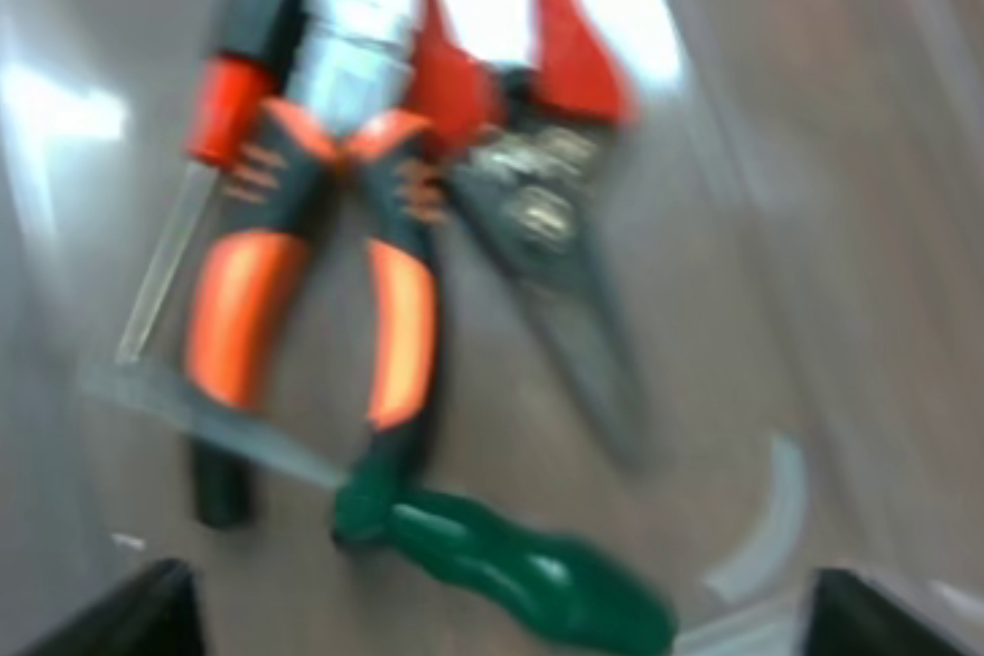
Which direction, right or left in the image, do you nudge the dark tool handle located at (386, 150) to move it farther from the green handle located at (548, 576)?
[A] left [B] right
A
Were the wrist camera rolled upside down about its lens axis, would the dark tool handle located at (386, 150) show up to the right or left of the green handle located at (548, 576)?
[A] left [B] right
B
